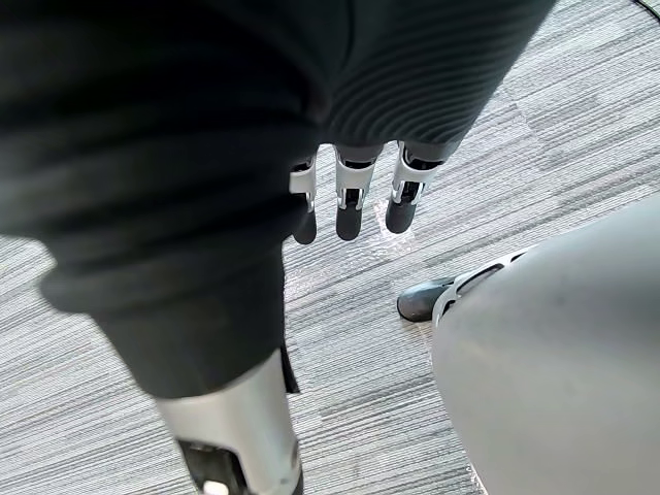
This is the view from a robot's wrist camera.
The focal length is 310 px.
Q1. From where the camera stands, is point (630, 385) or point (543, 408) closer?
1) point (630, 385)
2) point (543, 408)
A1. 1

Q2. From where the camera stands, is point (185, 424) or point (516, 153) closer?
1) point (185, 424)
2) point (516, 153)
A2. 1

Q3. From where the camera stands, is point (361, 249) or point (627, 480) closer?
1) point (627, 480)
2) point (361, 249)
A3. 1

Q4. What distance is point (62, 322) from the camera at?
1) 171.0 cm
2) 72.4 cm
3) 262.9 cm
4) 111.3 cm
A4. 2

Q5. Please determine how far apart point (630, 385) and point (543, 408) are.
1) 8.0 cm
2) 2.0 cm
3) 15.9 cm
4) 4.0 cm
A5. 4

